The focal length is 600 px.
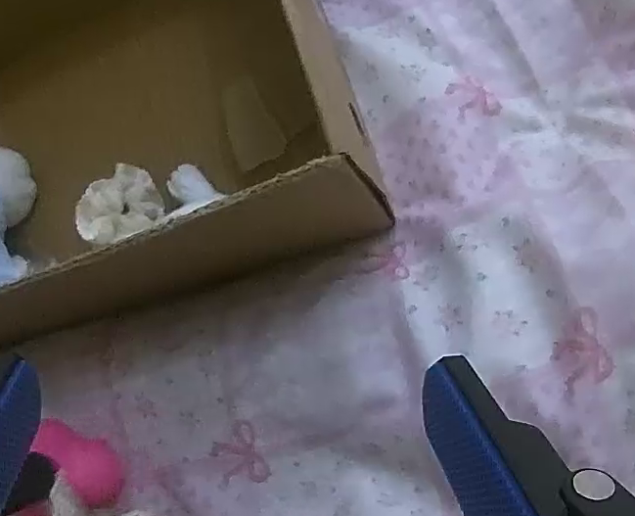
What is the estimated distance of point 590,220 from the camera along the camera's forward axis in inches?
7.74

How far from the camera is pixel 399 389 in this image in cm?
20.4

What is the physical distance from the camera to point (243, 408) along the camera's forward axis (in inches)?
8.84

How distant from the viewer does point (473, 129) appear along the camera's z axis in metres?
0.247

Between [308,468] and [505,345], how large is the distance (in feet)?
0.265

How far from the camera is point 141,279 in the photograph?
0.709 feet

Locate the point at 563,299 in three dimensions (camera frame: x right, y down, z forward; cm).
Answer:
(8.3, 1.5, 19.1)

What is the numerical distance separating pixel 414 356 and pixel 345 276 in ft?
0.147

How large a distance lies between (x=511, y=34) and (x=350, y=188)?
13.5 centimetres

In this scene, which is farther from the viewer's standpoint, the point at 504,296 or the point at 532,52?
the point at 532,52

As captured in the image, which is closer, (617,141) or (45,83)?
(617,141)

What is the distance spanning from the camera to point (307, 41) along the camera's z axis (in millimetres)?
180

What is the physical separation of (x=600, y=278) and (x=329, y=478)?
11.5 cm

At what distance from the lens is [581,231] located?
196 millimetres

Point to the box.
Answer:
[320, 115]

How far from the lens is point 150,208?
0.866ft

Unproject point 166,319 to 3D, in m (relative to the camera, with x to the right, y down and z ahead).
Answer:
(-0.064, 0.027, 0.251)

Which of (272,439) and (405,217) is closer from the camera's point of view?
(272,439)
